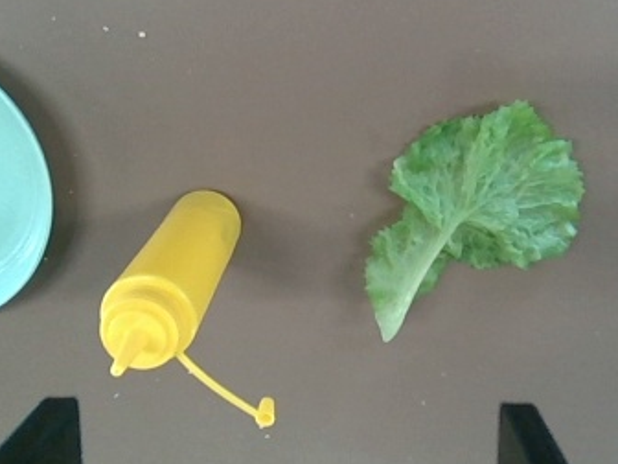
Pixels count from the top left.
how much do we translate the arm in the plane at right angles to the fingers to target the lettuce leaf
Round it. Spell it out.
Right ten centimetres, up zero centimetres
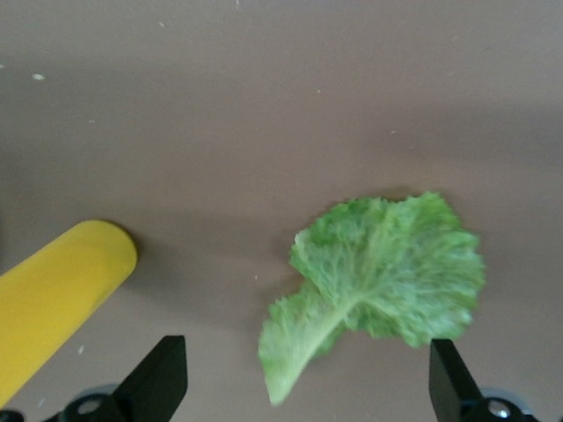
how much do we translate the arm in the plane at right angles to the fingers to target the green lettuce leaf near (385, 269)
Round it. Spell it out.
Right four centimetres, up zero centimetres
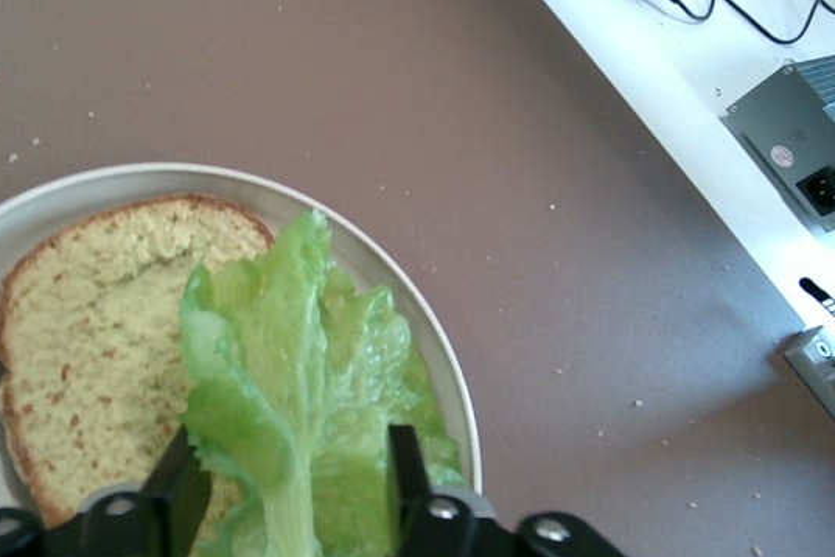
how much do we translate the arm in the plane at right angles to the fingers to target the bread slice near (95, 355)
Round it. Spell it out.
Left seven centimetres, up two centimetres
